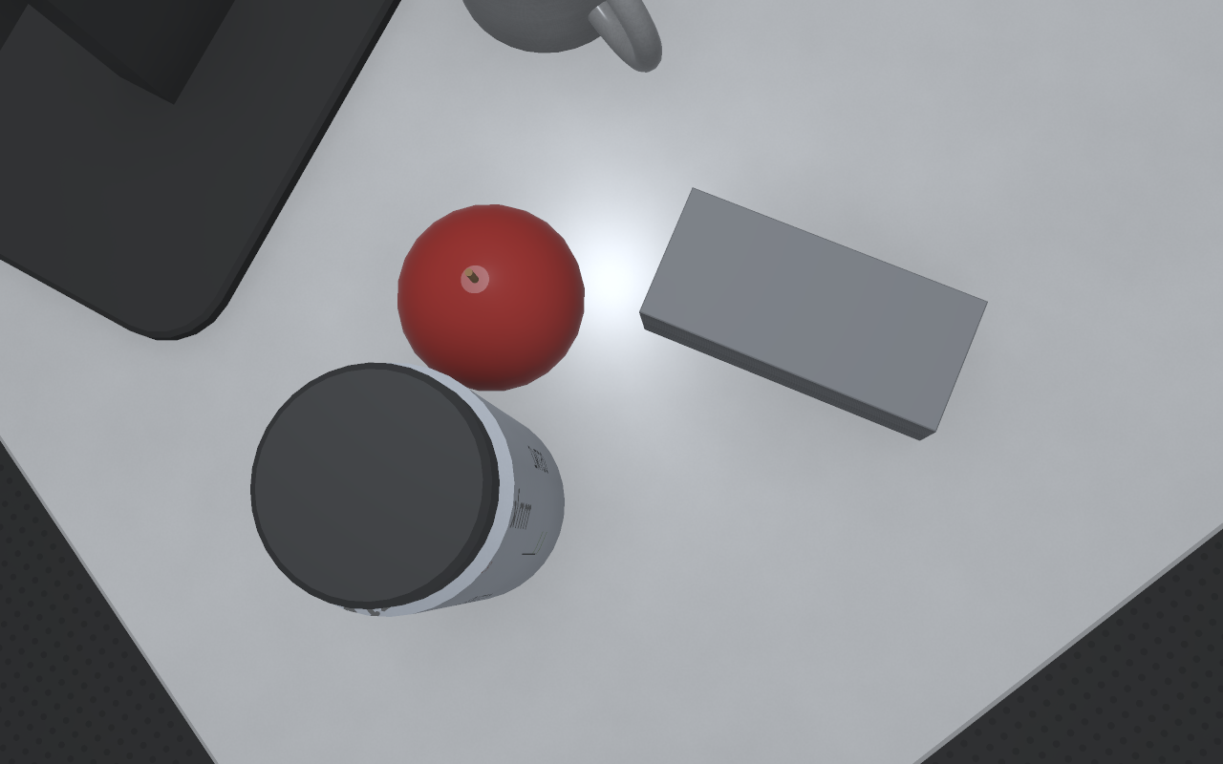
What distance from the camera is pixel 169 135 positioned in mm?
466

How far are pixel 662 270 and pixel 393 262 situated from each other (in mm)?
108

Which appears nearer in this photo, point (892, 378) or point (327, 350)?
point (892, 378)

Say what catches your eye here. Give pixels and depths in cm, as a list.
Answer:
- jar (402,492): 31.1 cm

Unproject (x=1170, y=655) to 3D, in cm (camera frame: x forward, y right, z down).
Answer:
(115.1, 52.1, 25.5)

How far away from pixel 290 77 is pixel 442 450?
21.7 centimetres

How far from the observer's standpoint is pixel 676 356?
44.9 centimetres

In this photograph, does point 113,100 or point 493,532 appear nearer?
point 493,532

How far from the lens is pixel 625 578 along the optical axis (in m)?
0.439

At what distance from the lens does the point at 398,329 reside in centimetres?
45.9

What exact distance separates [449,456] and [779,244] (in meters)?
0.158

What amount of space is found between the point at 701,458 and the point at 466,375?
0.300 ft

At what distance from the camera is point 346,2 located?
18.41 inches

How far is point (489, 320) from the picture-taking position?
1.303 feet

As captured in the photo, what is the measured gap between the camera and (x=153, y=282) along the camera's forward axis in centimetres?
45.9

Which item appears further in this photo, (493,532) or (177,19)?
(177,19)

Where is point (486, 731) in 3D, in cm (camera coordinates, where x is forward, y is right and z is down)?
(43.6, -4.4, 12.3)

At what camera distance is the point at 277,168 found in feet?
1.512
